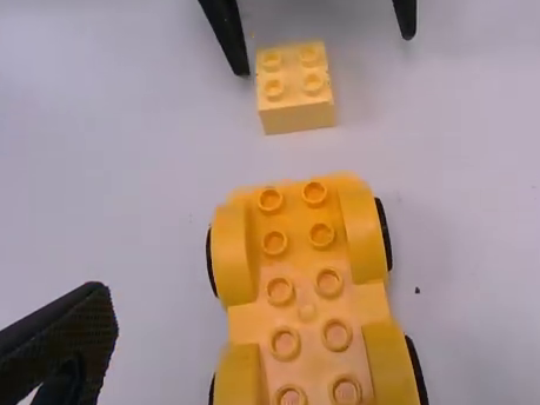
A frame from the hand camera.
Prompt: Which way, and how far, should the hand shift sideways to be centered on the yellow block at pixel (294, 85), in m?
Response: Left 0.017 m.

